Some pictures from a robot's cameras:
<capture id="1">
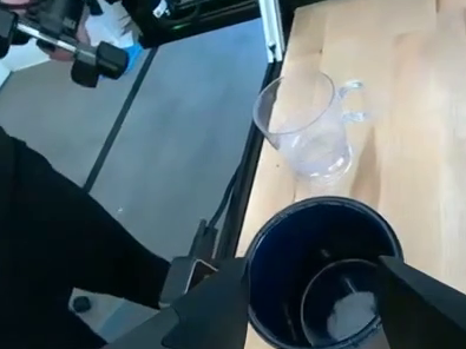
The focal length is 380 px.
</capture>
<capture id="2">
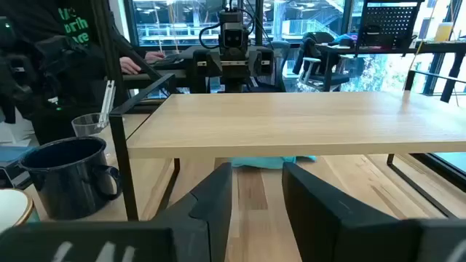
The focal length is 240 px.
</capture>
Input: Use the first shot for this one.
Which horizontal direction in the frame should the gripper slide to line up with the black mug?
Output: right
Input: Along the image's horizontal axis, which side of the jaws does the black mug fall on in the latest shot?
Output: left
